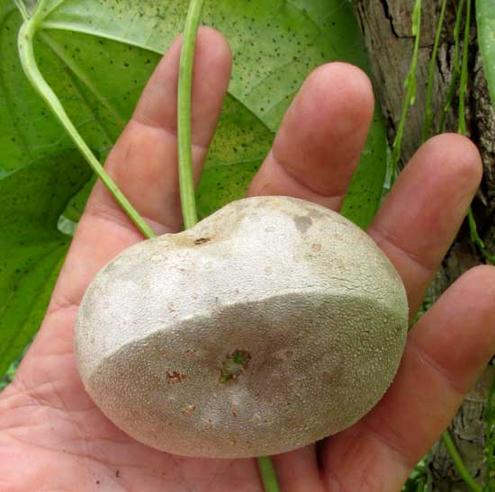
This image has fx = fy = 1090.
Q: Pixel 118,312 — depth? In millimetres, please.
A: 275
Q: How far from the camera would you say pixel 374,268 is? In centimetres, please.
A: 28.0
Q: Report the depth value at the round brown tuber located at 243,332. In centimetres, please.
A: 27.2
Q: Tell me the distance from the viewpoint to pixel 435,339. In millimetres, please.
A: 312
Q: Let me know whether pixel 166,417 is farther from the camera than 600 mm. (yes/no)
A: No
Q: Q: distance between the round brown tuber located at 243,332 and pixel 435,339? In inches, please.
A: 2.7
